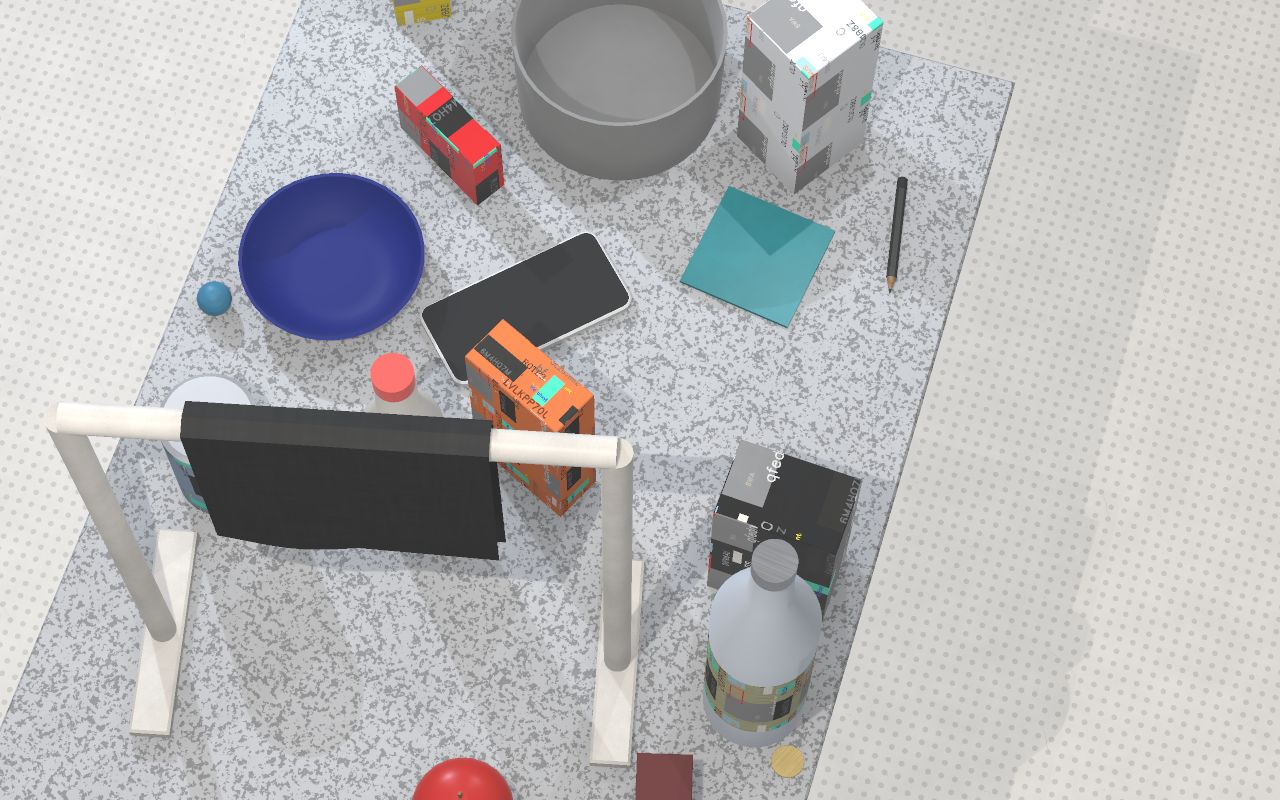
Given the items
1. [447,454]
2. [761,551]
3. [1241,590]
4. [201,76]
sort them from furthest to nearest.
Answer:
[201,76], [1241,590], [761,551], [447,454]

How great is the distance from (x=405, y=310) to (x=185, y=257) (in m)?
1.103

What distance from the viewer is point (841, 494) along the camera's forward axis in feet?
6.318

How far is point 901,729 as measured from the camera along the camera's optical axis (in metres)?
2.976

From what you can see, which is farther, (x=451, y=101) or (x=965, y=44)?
(x=965, y=44)

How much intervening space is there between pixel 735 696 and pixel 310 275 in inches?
20.11

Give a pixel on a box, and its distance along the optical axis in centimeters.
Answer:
(531, 403), 193.7 centimeters

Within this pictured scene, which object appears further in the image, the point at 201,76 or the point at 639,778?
the point at 201,76

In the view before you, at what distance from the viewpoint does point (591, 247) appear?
2.165 meters

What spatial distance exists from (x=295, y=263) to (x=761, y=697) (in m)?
0.544

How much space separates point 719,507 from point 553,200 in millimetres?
379

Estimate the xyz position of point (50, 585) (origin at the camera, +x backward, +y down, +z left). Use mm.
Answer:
(-3034, 206, 655)

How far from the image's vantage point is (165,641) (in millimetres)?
2030

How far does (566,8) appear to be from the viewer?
7.346 feet

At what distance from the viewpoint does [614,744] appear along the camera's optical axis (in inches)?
78.81

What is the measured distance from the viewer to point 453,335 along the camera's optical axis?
213.4 cm

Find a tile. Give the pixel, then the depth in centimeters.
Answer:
[757, 256], 216.9 centimeters

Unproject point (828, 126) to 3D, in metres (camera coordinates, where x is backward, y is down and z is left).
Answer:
(-2.129, -0.213, -0.147)

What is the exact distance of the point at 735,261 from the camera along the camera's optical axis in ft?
7.109
